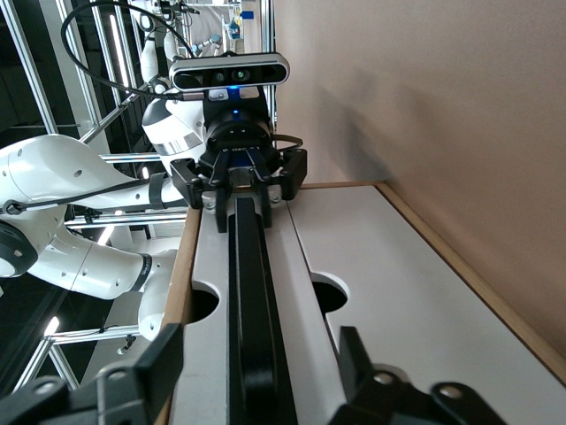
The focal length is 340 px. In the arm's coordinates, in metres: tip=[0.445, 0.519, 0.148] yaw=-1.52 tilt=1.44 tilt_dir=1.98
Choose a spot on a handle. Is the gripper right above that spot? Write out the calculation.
Handle: pixel (252, 283)
Spot straight below the gripper: (541, 303)
Gap right in the picture ~ -0.020 m
Gap up in the picture ~ 0.018 m
Picture right, in the arm's axes = (cos(yaw), sin(yaw)) = (cos(-1.52), sin(-1.52)) = (0.051, -0.999)
Picture up, in the arm's axes = (-sin(yaw), cos(yaw)) = (0.999, 0.051)
Move = gap right * picture right + gap up * picture up = -0.020 * (0.051, -0.999) + 0.018 * (0.999, 0.051) = (0.017, 0.021) m
New position = tip + move = (0.445, 0.519) + (0.017, 0.021) = (0.462, 0.540) m
Length of the move = sqrt(0.017**2 + 0.021**2) = 0.027 m
Lined up (within 0.02 m)? 0.027 >= 0.02, so no
